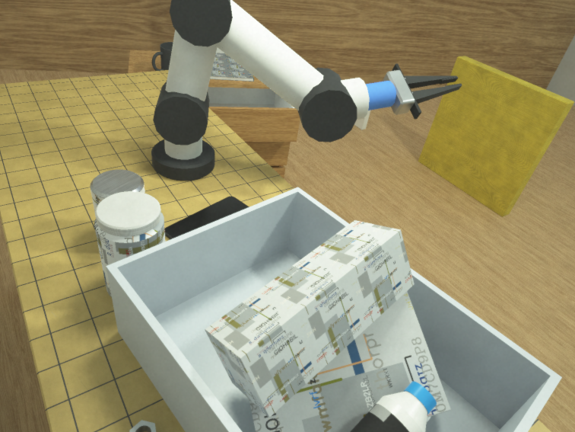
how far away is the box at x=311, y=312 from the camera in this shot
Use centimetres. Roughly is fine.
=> Maybe 39 cm.
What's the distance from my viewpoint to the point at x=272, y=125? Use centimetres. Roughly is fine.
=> That's 136 cm.
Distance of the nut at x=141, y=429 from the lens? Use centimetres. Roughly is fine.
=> It's 45 cm away.
